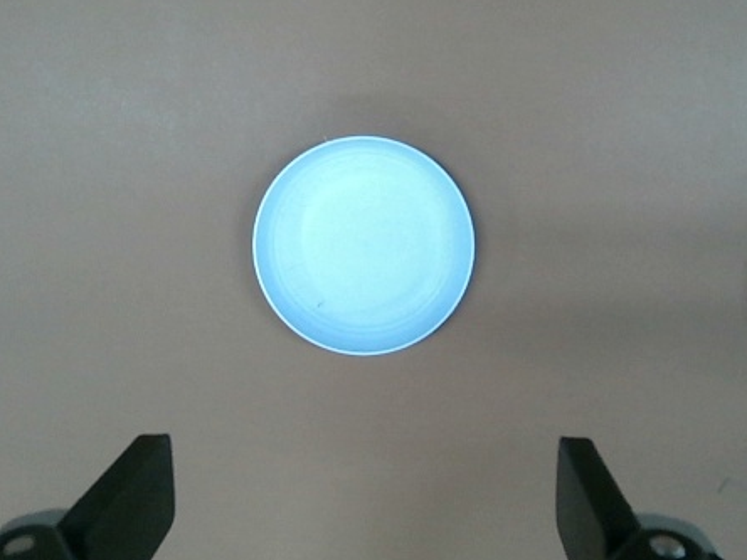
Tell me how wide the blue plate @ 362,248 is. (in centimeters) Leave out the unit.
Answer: 20.0
